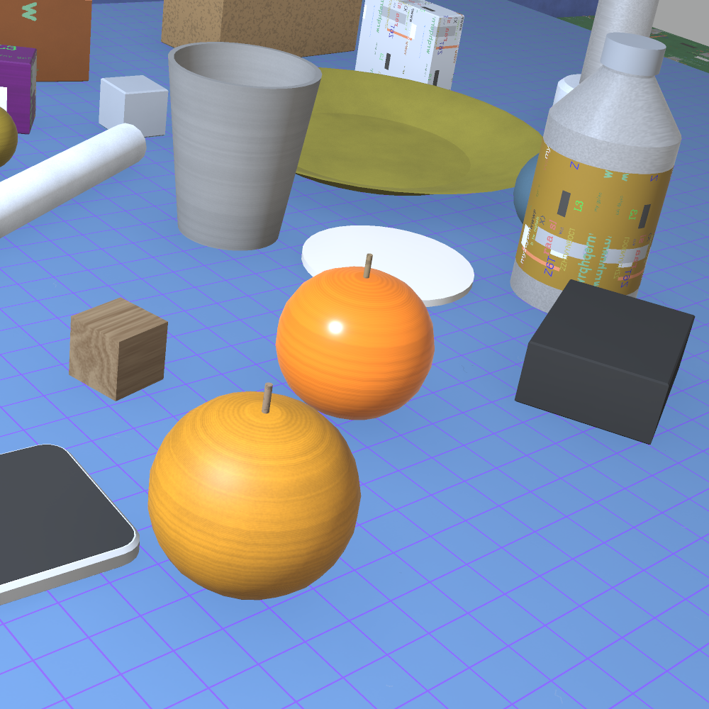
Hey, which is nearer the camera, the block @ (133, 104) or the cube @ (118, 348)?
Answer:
the cube
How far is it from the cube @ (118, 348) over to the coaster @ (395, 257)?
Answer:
about 8.5 inches
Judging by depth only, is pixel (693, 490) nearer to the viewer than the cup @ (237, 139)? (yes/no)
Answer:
yes
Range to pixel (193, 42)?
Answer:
about 37.8 inches
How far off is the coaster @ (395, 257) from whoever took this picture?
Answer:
about 26.2 inches
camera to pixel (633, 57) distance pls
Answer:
about 23.3 inches
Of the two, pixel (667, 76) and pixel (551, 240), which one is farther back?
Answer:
pixel (667, 76)
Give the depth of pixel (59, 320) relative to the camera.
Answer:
about 22.0 inches
